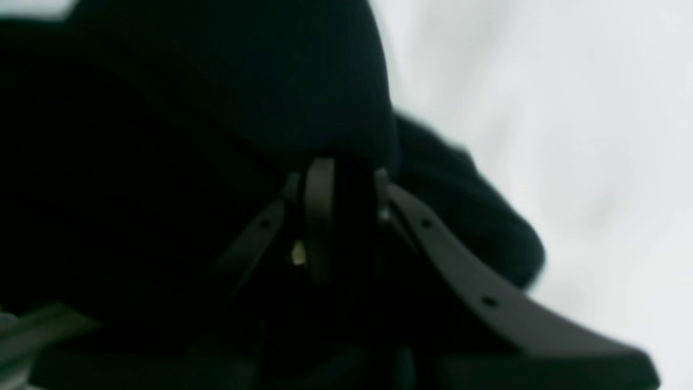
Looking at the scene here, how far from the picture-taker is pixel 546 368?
0.04 meters

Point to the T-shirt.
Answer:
(216, 108)

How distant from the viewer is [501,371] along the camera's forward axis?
39mm
